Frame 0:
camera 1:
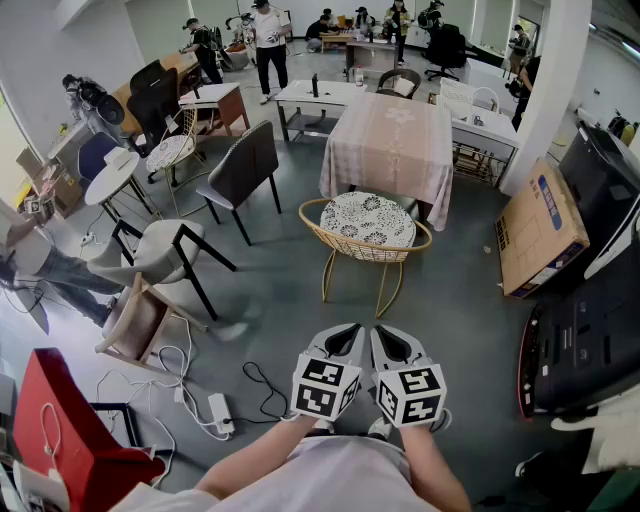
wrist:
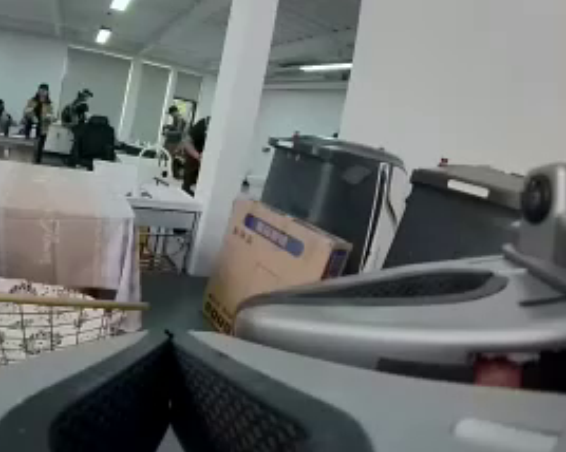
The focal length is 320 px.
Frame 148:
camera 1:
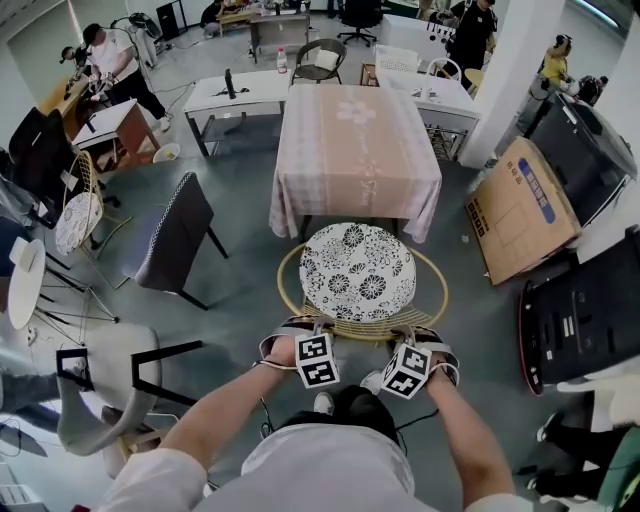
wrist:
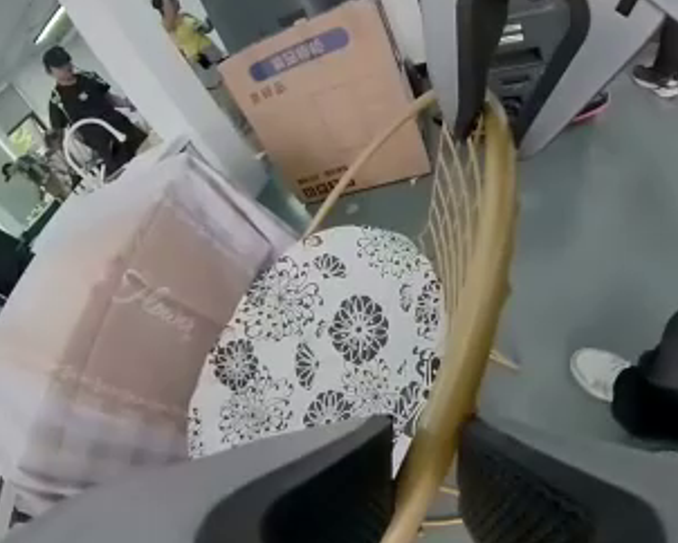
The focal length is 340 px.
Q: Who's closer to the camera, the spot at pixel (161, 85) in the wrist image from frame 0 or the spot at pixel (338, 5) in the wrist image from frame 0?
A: The spot at pixel (338, 5) in the wrist image from frame 0
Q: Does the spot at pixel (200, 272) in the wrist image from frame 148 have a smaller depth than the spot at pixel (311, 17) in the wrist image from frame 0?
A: Yes
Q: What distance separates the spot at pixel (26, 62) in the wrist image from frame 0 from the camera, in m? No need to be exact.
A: 3.5 metres
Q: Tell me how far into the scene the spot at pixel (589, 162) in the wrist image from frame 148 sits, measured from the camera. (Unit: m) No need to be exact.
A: 0.9 metres
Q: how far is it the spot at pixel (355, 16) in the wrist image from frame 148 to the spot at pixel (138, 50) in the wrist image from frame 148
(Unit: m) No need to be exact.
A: 0.9 metres
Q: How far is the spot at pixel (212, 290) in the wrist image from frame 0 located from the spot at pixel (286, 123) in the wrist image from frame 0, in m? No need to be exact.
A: 4.1 metres
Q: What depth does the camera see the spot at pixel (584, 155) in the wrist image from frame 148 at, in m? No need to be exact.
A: 0.9 metres
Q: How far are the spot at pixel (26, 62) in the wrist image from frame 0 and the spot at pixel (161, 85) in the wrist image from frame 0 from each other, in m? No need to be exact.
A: 2.4 metres
